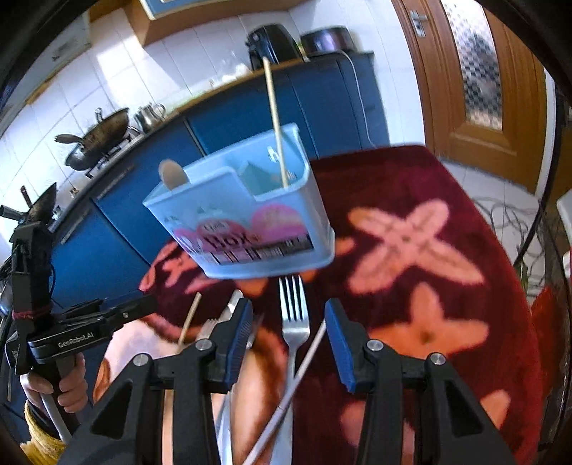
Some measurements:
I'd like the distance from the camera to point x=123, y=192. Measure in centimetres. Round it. Approximately 51 centimetres.
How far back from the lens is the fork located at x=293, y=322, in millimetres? About 195 millimetres.
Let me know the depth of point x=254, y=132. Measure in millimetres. 723 millimetres, roughly.
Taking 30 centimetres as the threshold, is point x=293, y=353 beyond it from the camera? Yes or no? no
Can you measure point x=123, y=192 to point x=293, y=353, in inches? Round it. Around 26 inches.
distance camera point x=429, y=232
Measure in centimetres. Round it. I'd say 21 centimetres.
